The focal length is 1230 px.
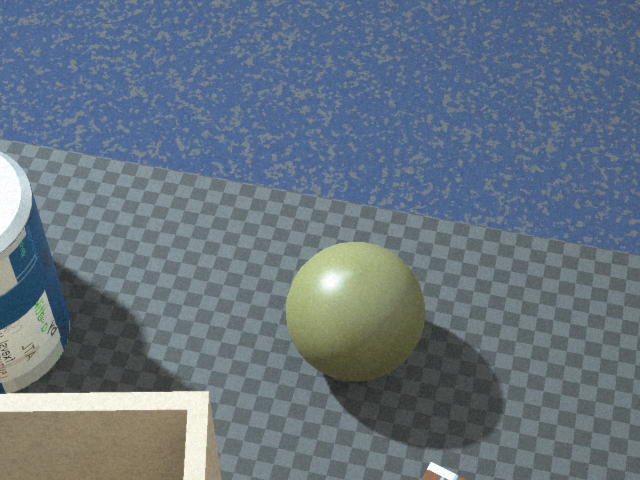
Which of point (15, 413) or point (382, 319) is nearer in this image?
point (15, 413)

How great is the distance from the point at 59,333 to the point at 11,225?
91 millimetres

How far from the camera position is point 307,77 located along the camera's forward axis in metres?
1.810

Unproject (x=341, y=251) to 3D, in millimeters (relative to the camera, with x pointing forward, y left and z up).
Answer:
(573, -10, -5)

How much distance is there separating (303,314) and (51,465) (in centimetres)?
16.5

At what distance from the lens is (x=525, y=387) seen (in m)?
0.602

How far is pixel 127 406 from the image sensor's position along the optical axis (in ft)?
1.322

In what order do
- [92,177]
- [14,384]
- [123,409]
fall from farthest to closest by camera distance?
[92,177] > [14,384] > [123,409]

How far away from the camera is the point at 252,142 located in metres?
1.734

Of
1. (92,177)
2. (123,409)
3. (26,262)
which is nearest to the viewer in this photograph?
(123,409)

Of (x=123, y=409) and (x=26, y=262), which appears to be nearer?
(x=123, y=409)

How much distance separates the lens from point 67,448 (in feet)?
1.388

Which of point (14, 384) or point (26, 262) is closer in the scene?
point (26, 262)

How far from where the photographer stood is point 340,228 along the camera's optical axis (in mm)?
660

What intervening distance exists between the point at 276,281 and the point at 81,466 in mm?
222

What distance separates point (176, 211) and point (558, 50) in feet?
4.207

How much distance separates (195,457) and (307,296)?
0.598ft

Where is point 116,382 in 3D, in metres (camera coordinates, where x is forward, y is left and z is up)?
(0.604, 0.100, -0.070)

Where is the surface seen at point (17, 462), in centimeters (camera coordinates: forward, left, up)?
(43.1, 10.6, -7.8)

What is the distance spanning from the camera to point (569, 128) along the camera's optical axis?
5.739 ft

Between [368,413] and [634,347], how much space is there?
0.139 metres

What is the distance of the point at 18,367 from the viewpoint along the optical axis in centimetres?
58.2

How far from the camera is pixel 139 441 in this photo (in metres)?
0.420
